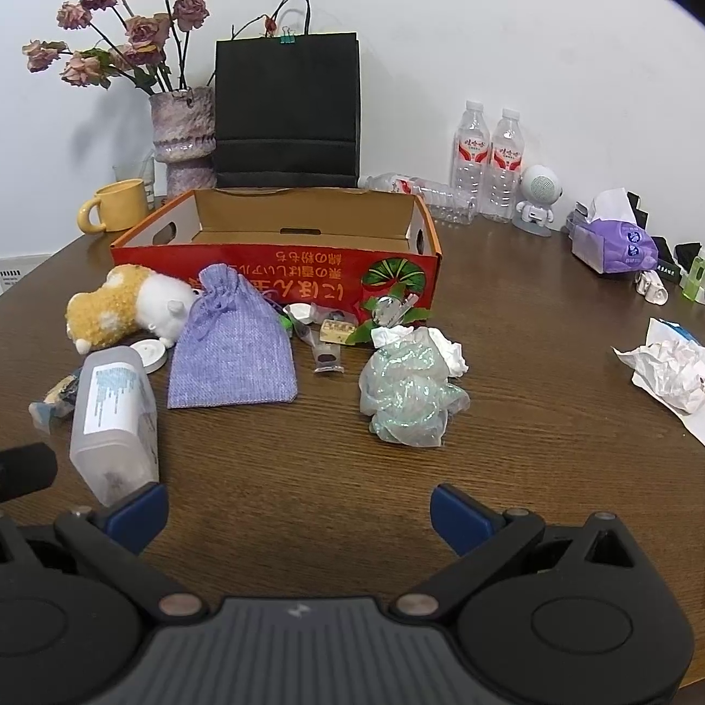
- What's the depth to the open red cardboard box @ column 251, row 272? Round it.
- It's roughly 37 centimetres from the lens.
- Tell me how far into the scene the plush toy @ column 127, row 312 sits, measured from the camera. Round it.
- Roughly 34 centimetres from the viewpoint.
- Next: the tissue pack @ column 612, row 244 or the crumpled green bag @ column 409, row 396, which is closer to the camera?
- The crumpled green bag.
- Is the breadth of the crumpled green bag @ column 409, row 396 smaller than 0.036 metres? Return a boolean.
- false
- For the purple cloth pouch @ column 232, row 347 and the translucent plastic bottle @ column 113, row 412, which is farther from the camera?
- The purple cloth pouch.
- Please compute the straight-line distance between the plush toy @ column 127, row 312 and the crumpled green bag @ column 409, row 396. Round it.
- About 26 centimetres.
